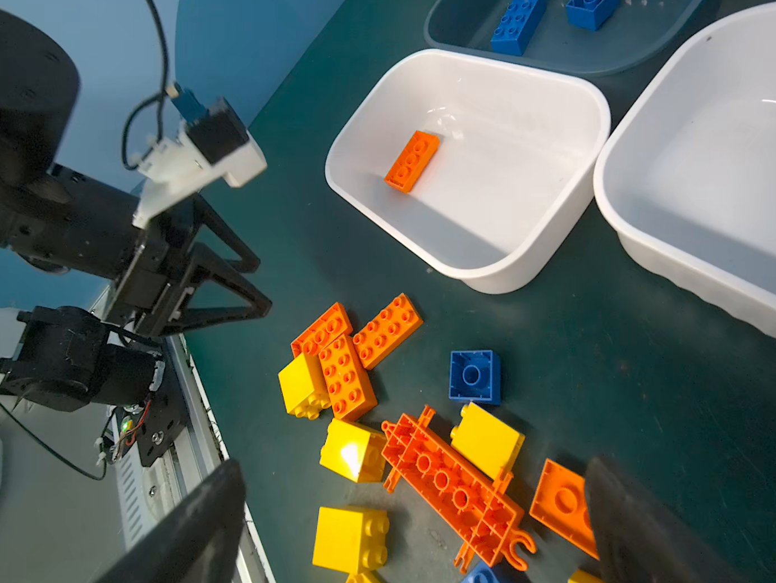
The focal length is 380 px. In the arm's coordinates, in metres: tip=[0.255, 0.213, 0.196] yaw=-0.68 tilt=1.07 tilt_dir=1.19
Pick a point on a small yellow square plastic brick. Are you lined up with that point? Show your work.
Small yellow square plastic brick: pixel (349, 543)
Going straight down, the gripper lands at: (538, 489)
Error right in the picture ≈ -0.126 m
Error up in the picture ≈ -0.029 m
Picture right, in the arm's axes = (cos(yaw), sin(yaw)) = (cos(-0.68), sin(-0.68)) = (0.778, -0.629)
Picture up, in the arm's axes = (-sin(yaw), cos(yaw)) = (0.629, 0.778)
Move = error right × picture right + error up × picture up = -0.126 × (0.778, -0.629) + (-0.029) × (0.629, 0.778) = (-0.116, 0.057) m
New position = tip + move = (0.255, 0.213) + (-0.116, 0.057) = (0.139, 0.270) m
Distance to move = √((-0.116)² + 0.057²) = 0.129 m
Lined up (within 0.02 m)? 0.129 ≥ 0.02, so no
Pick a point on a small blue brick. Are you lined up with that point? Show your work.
Small blue brick: pixel (525, 12)
Going straight down, the gripper lands at: (538, 489)
Error right in the picture ≈ 0.063 m (measured in the arm's xy plane; from this camera angle, the point appears left of the landing spot)
Error up in the picture ≈ 0.403 m
Picture right, in the arm's axes = (cos(yaw), sin(yaw)) = (cos(-0.68), sin(-0.68)) = (0.778, -0.629)
Picture up, in the arm's axes = (-sin(yaw), cos(yaw)) = (0.629, 0.778)
Move = error right × picture right + error up × picture up = 0.063 × (0.778, -0.629) + 0.403 × (0.629, 0.778) = (0.303, 0.274) m
New position = tip + move = (0.255, 0.213) + (0.303, 0.274) = (0.558, 0.487) m
Distance to move = √(0.303² + 0.274²) = 0.409 m
Lined up (within 0.02 m)? 0.409 ≥ 0.02, so no
